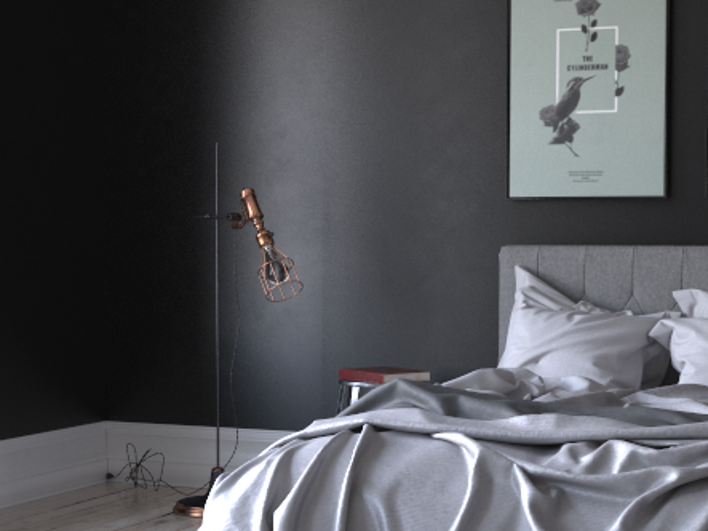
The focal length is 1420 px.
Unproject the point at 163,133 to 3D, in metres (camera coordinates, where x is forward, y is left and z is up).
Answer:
(7.71, 1.01, 0.70)

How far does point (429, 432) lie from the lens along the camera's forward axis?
14.8 feet

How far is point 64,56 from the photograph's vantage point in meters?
7.54

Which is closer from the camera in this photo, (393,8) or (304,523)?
(304,523)

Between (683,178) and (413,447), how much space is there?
269cm

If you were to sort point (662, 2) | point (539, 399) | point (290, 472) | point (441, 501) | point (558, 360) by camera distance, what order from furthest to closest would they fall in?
point (662, 2), point (558, 360), point (539, 399), point (290, 472), point (441, 501)

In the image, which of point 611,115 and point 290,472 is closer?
point 290,472

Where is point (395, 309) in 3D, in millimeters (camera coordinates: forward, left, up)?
(7157, -212, -223)

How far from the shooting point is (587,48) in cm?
668

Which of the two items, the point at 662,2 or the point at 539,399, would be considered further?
the point at 662,2

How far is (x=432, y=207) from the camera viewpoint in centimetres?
707

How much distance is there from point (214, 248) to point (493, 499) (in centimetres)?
375

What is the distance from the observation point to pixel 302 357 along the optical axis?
7.37 meters

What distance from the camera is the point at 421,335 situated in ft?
23.3

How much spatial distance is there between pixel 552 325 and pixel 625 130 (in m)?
1.09

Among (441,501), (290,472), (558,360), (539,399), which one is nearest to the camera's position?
(441,501)

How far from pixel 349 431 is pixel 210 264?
3124 mm

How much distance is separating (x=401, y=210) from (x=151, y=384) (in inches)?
68.5

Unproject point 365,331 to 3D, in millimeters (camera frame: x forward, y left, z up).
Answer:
(7226, -59, -339)

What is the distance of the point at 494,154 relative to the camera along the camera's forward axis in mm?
6933

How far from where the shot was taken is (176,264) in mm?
7680

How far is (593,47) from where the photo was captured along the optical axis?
667 centimetres

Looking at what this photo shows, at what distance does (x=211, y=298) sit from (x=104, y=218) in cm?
79
